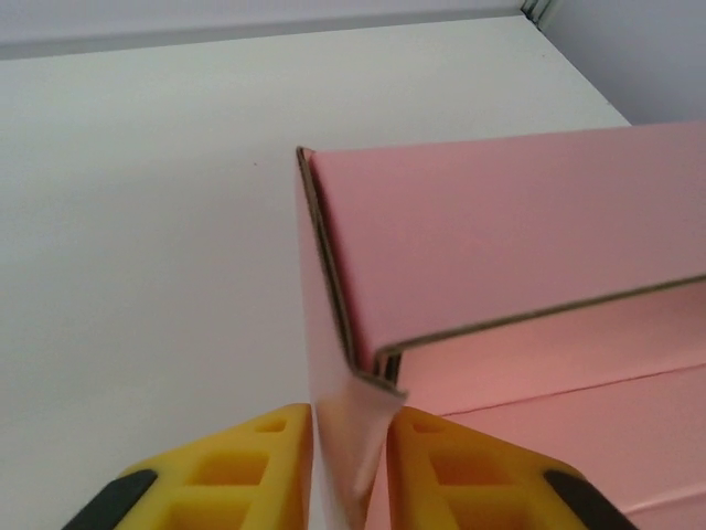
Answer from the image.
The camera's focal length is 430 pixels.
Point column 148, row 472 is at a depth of 0.063 metres.
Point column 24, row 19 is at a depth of 0.394 metres.
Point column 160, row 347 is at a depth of 0.289 metres.
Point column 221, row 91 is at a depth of 0.423 metres.
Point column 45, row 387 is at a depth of 0.260 metres.
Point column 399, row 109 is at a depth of 0.480 metres.
